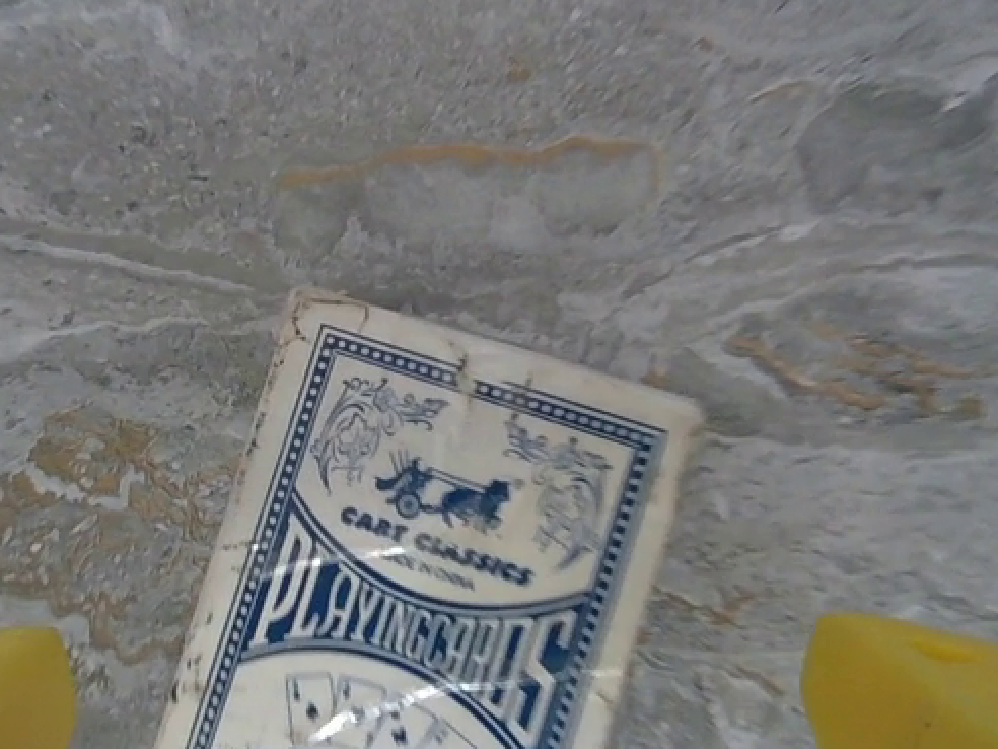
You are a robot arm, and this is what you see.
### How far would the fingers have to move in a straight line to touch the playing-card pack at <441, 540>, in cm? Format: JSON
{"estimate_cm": 2.8}

